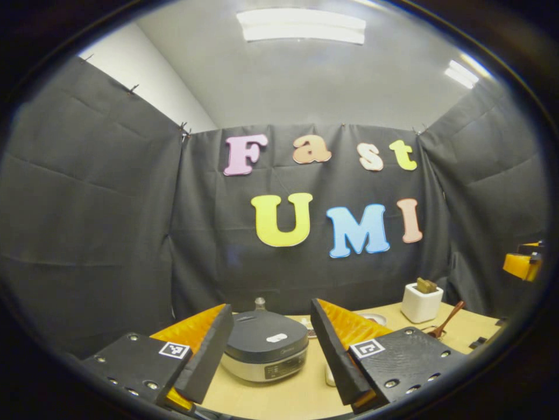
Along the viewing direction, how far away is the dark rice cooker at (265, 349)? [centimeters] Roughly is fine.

28 cm

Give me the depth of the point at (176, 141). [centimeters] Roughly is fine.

120 cm

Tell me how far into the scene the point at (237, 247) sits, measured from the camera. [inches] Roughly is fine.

40 in

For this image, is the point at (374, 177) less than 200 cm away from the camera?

Yes

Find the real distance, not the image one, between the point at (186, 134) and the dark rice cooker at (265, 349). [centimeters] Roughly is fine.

165 cm

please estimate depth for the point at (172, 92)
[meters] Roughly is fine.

1.49 m

